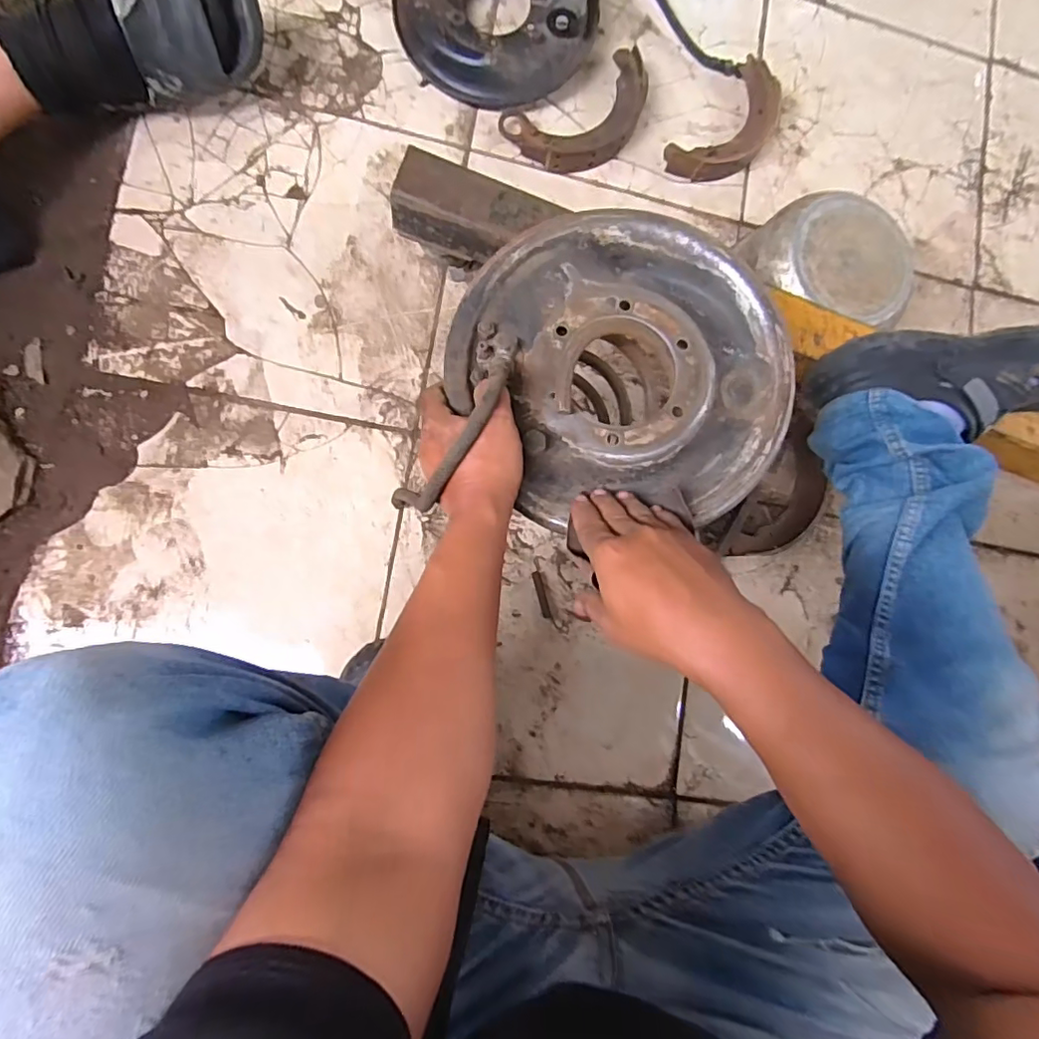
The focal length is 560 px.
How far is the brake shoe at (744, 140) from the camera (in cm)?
81.9
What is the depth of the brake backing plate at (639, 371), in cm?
44.4
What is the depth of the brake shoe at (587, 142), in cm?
78.0
